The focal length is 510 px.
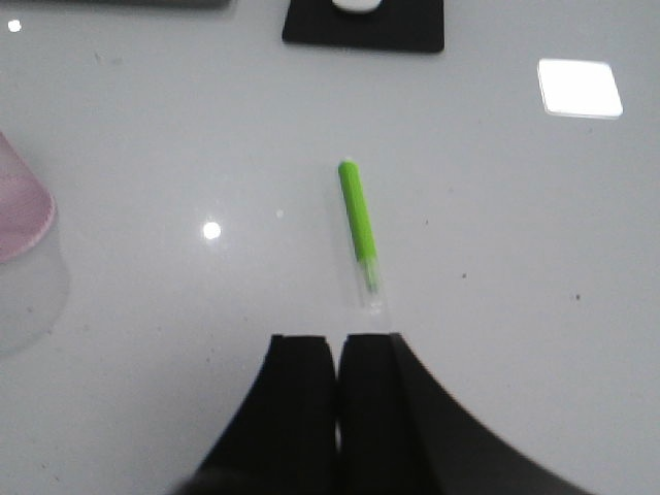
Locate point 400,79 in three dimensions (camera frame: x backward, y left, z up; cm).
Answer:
(-48.3, -7.0, 14.8)

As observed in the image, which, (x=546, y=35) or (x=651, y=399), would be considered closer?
(x=651, y=399)

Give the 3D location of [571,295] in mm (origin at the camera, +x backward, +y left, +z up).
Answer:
(-369, -177, -43)

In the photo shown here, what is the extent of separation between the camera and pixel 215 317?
357 mm

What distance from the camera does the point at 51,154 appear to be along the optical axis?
430mm

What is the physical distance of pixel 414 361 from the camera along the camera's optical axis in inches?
4.07

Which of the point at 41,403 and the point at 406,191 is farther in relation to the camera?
the point at 406,191

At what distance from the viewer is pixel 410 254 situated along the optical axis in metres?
0.386

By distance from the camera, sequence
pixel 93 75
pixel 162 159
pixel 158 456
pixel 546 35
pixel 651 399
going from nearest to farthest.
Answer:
pixel 158 456 < pixel 651 399 < pixel 162 159 < pixel 93 75 < pixel 546 35

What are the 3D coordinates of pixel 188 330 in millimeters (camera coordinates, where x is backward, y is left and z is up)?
(-351, 96, -65)

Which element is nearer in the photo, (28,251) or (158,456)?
(158,456)

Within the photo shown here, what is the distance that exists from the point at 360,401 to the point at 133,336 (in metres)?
0.293

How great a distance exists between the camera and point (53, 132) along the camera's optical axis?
44.2 cm

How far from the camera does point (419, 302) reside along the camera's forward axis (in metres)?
0.365

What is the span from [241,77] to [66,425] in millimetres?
324

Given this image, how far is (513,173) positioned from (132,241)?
31.1cm

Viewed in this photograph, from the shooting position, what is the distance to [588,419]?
0.324 m

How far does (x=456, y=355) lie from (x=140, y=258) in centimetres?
23.8

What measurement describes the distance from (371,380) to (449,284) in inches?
11.23

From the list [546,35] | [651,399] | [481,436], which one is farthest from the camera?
[546,35]

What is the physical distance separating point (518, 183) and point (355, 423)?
37.5cm

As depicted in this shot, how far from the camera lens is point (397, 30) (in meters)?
0.519

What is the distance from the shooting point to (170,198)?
409mm
